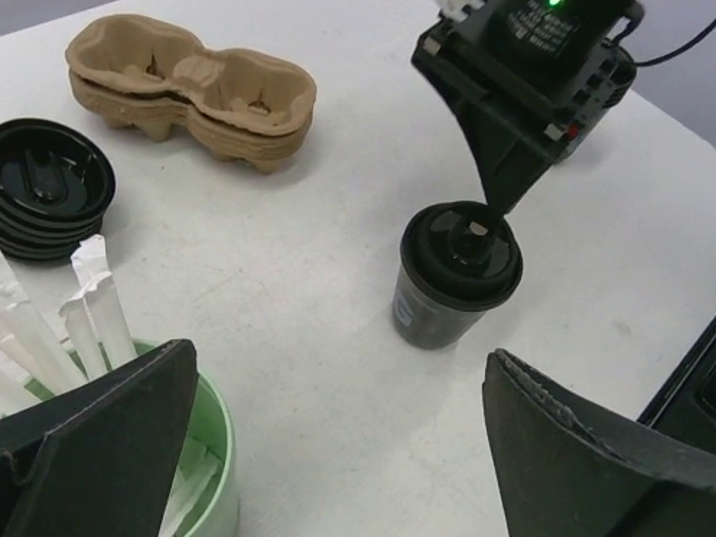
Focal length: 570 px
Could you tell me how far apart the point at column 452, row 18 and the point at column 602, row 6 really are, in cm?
It's about 8 centimetres.
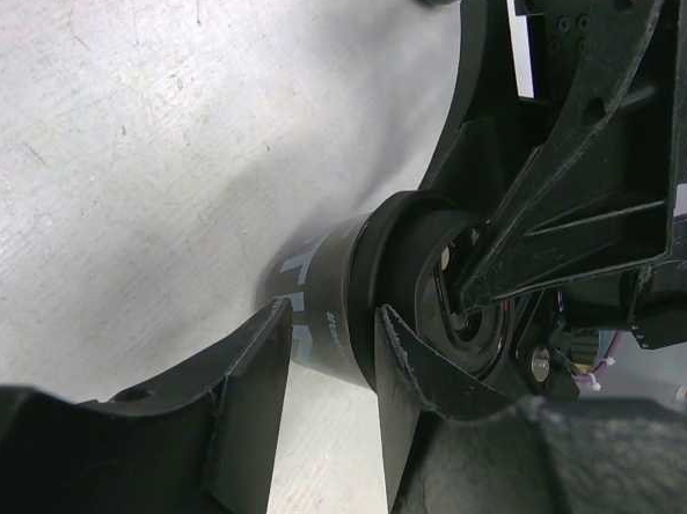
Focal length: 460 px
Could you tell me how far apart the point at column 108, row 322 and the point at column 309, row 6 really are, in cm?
It's about 21 centimetres.
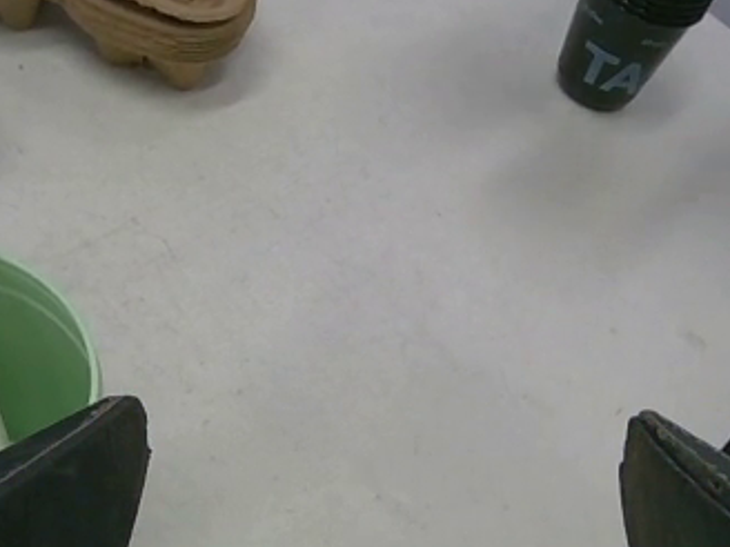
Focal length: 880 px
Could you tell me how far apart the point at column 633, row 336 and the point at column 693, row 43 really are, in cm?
It's about 34 centimetres.
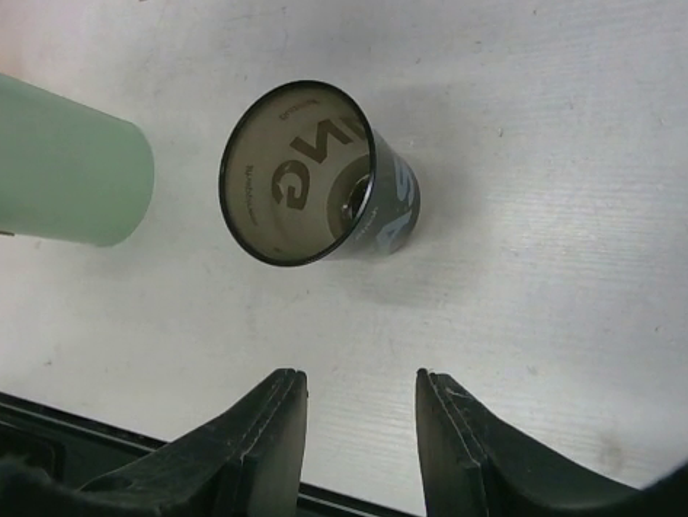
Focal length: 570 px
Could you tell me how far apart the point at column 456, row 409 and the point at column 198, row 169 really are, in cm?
It's about 36 centimetres.
